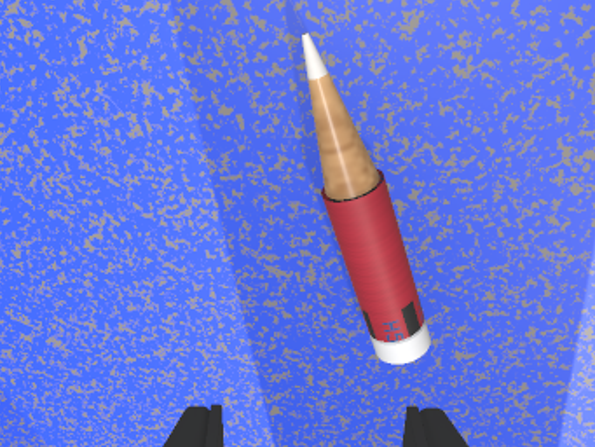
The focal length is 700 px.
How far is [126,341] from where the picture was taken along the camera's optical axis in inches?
8.84

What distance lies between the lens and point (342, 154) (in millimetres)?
164

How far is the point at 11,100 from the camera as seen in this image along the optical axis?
18.4 cm

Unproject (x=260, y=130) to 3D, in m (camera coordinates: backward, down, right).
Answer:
(-0.178, -0.023, -0.009)

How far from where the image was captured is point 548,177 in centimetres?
17.4

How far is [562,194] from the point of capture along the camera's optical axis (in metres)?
0.176

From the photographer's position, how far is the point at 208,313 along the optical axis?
0.699ft

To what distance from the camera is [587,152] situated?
0.170 m

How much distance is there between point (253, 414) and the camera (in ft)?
0.770

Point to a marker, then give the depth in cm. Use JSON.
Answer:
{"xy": [365, 224], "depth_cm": 17.0}
